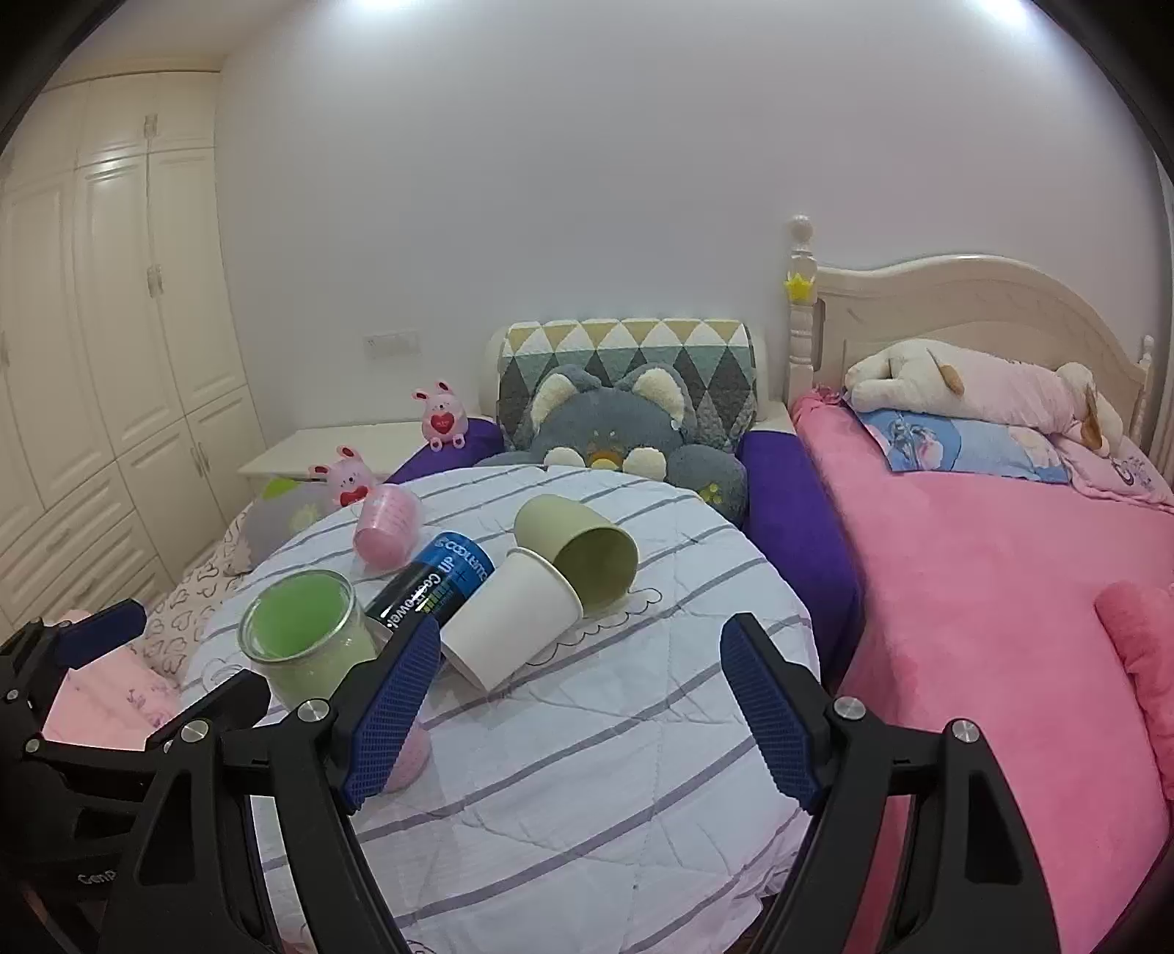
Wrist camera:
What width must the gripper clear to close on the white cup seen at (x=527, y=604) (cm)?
5.9
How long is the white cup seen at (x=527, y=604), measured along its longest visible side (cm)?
9.4
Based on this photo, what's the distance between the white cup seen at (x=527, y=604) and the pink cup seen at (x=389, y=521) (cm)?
19.7
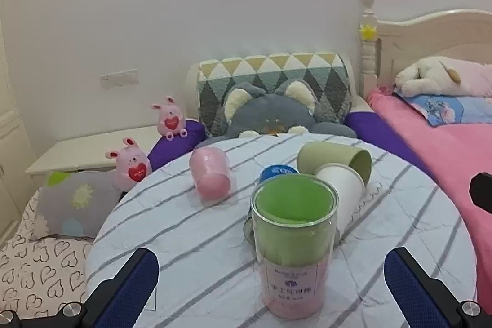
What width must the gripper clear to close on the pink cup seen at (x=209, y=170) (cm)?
5.8
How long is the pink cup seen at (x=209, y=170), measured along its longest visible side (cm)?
8.9
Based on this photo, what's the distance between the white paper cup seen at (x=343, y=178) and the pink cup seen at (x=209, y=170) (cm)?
19.9
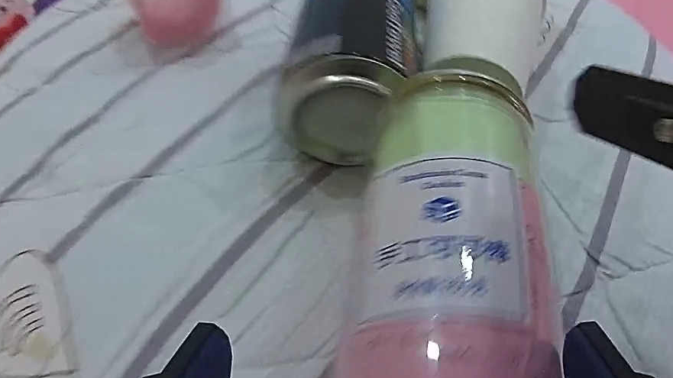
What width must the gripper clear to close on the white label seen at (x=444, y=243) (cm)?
4.5
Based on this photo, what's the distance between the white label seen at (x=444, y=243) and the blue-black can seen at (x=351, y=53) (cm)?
9.3
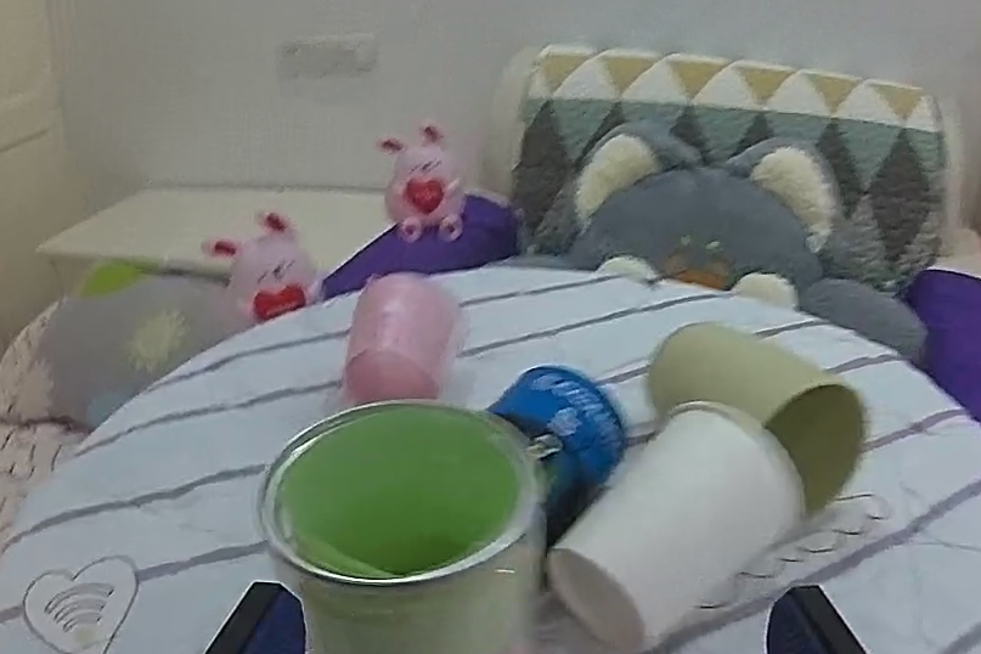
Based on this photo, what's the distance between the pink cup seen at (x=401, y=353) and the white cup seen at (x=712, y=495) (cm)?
18.9
